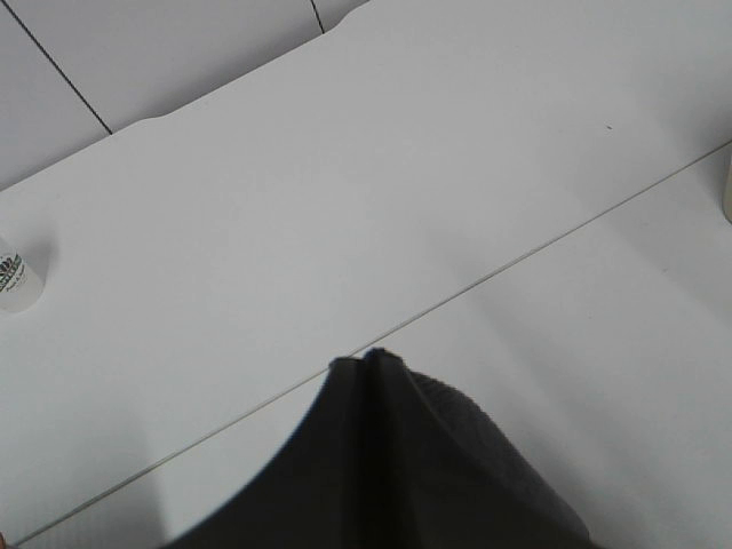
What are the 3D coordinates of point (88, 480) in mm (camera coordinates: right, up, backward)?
(-276, -232, -572)

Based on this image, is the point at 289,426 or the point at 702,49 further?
the point at 702,49

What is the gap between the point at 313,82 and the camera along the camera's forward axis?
87.9cm

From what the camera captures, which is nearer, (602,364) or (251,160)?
(602,364)

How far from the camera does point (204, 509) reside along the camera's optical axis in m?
0.521

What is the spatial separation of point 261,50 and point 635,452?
32.43 inches

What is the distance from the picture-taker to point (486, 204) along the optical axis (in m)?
0.639

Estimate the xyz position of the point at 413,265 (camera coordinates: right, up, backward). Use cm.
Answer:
(5.4, -1.8, -61.7)

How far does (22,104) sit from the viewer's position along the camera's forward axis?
0.878 meters

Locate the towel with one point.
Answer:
[492, 469]

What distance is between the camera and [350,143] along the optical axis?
768 mm

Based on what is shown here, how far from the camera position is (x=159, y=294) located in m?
0.698

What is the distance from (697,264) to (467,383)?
240 mm

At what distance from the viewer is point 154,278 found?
717 millimetres

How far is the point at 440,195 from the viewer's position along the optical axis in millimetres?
668

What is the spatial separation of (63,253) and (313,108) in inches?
16.17

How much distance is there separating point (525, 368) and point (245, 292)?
1.073 feet

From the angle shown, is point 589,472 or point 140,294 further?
point 140,294
